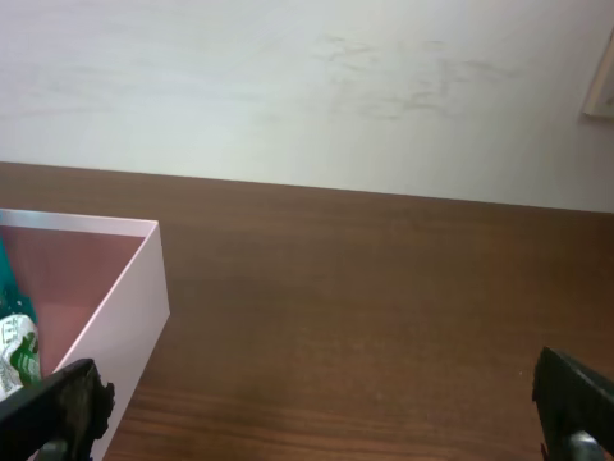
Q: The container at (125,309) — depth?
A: The depth is 0.26 metres.
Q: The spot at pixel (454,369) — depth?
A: The depth is 0.33 metres.
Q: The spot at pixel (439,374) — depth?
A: The depth is 0.32 metres.
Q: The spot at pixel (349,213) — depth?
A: The depth is 0.56 metres.
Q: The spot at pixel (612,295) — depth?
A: The depth is 0.44 metres.
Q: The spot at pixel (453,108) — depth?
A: The depth is 0.57 metres.
